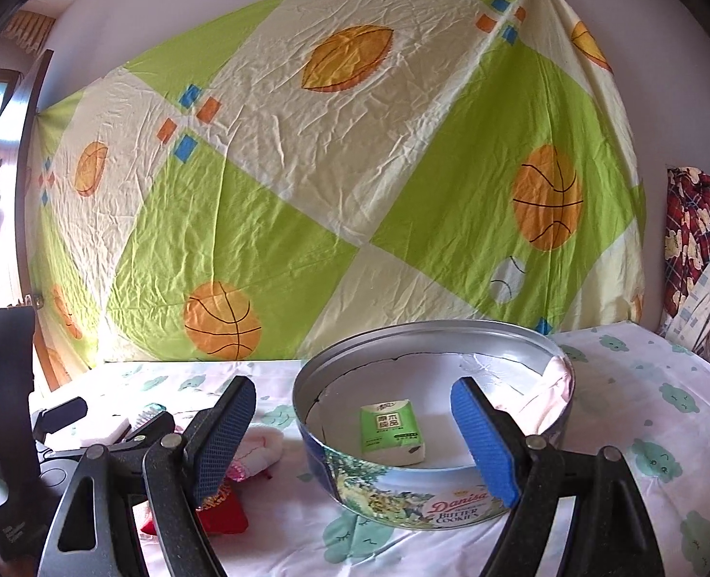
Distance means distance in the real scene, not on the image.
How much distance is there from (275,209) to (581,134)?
20.13 inches

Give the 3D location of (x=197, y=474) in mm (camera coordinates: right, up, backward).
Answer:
(-43, -50, -61)

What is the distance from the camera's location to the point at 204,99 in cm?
37.0

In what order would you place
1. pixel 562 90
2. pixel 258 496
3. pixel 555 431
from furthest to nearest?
pixel 562 90
pixel 258 496
pixel 555 431

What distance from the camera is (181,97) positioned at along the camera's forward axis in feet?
1.213

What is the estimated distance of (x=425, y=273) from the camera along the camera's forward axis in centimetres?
43.3

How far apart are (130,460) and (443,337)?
381 mm

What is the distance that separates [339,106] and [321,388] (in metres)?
0.376

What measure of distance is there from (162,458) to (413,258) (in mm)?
405

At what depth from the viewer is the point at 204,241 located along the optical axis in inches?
16.42

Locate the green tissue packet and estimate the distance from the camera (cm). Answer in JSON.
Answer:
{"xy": [390, 429], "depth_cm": 22.7}

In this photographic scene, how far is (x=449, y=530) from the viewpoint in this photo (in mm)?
143

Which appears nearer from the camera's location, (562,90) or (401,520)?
(401,520)

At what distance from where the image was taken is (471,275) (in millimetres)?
424

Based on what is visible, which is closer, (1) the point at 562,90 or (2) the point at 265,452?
(2) the point at 265,452

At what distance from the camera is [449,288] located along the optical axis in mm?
433

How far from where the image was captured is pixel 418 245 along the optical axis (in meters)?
0.422

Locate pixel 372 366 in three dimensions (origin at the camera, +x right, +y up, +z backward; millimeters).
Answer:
(23, -103, -383)
